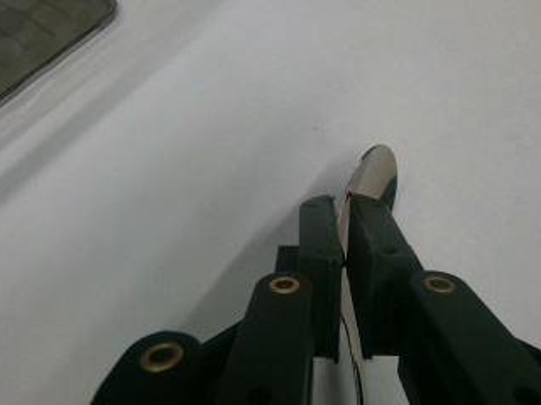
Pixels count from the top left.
- Does the metal spoon near (376, 172) fall at a range of less than 4.7 cm from the camera? (Y/N)
- N
- What's the distance to the point at (161, 267) from the camera position? Round it.
- Approximately 12 cm.
- In this image, is the point at (58, 372) over 19 cm away from the camera? (Y/N)
- N
- which is nearer, the point at (413, 51) or the point at (2, 368)
- The point at (2, 368) is in front.
- 20 cm: is the point at (46, 39) farther than that from the camera? (Y/N)
- N
- Measured from the camera, is the point at (41, 280) farther than the point at (355, 311)? (Y/N)
- Y
- What's the 3D distance the point at (58, 372) to the metal spoon near (376, 172)? Round it.
- Around 11 cm.
